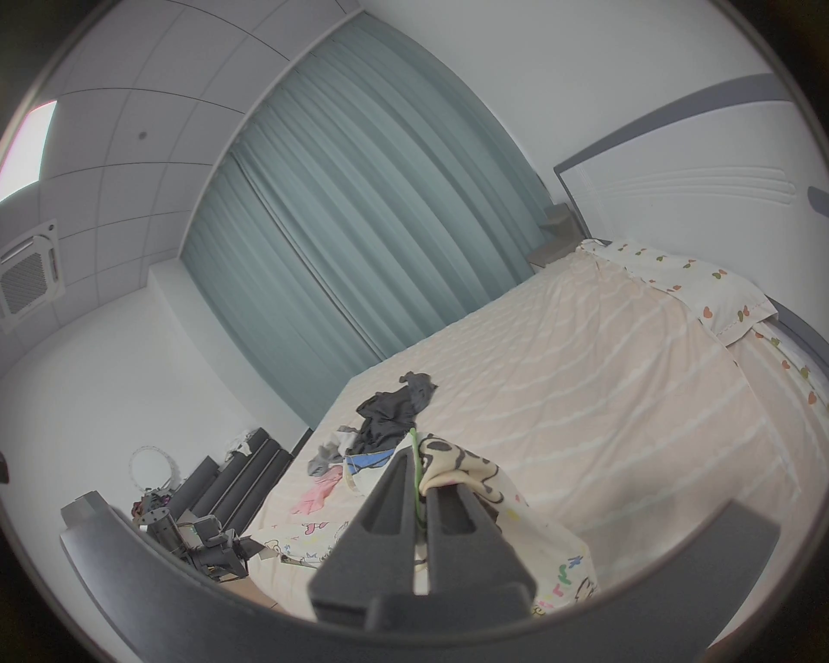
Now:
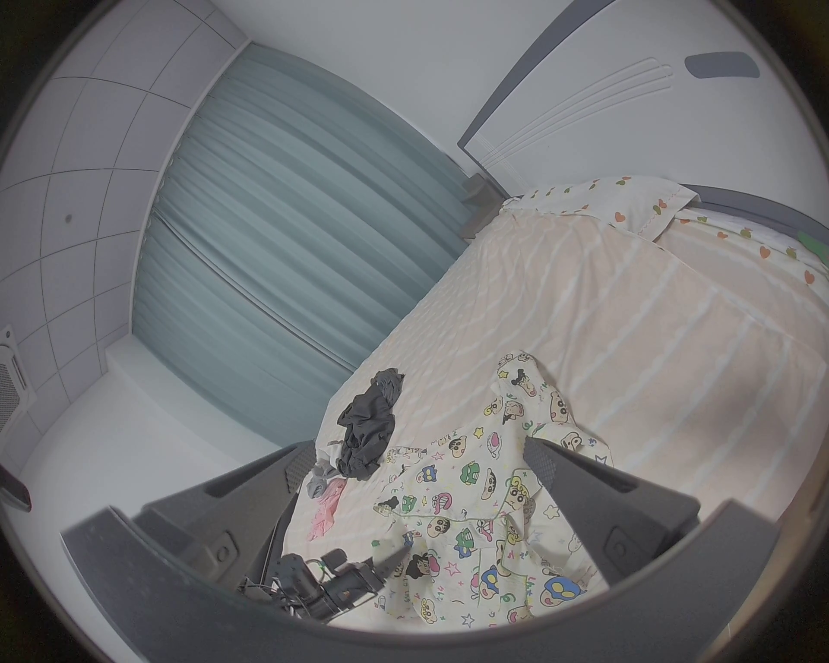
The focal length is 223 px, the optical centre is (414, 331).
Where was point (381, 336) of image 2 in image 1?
[420, 335]
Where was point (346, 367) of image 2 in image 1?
[376, 353]
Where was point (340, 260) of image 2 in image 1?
[402, 249]
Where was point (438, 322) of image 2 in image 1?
[486, 344]
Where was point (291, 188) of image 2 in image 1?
[373, 164]
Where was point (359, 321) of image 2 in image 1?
[403, 313]
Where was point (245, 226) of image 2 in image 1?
[317, 189]
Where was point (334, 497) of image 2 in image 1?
[331, 482]
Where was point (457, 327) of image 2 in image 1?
[506, 359]
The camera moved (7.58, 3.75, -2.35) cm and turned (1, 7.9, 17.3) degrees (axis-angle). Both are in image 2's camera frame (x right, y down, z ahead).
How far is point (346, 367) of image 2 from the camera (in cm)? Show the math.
In image 1: (376, 353)
Lens distortion: small
Without the rotation = (376, 353) rotated by (-1, -7.9, -17.3) degrees = (353, 373)
Shift in x = 353 − 346 = 7 px, too small to triangulate
Depth ≈ 185.9 cm
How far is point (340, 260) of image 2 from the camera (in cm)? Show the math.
In image 1: (402, 249)
Lens distortion: small
Without the rotation = (402, 249) rotated by (-1, -7.9, -17.3) degrees = (347, 263)
Shift in x = 347 − 340 = 7 px, too small to triangulate
Depth ≈ 151.2 cm
